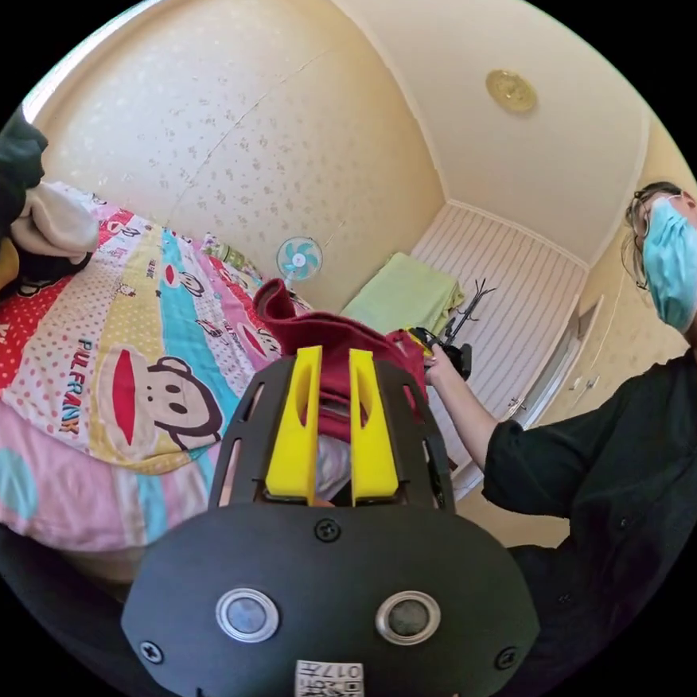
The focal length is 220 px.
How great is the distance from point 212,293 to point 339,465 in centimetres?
83.6

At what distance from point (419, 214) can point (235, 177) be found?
265.6cm

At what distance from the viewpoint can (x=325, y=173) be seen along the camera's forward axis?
184.0 centimetres

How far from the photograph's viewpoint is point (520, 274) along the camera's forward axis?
2531 mm

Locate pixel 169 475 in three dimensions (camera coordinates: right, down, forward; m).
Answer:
(-0.219, 0.154, 0.193)

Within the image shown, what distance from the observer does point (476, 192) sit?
264.2 cm

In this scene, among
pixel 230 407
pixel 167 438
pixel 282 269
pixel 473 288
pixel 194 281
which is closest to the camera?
pixel 167 438

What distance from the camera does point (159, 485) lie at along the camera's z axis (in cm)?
17.6

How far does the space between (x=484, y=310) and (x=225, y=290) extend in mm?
2979

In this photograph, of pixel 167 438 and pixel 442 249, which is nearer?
pixel 167 438

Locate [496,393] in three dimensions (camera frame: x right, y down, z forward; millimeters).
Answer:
(1866, 548, 2455)

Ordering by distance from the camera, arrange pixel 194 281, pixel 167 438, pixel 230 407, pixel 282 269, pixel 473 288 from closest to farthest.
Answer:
pixel 167 438 < pixel 230 407 < pixel 194 281 < pixel 282 269 < pixel 473 288

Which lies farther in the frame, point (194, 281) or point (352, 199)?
point (352, 199)

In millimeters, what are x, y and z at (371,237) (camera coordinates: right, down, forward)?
(312, -1441, 2724)

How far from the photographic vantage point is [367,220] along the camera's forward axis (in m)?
2.511

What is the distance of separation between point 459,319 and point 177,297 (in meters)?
2.881

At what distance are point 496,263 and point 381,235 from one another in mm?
1712

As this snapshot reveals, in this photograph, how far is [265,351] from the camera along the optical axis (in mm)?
703

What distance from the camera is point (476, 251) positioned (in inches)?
113.37

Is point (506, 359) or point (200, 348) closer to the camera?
point (200, 348)

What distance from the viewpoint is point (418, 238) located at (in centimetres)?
328.5

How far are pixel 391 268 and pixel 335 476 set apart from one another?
3.000 meters

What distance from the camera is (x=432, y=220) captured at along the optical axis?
10.735ft
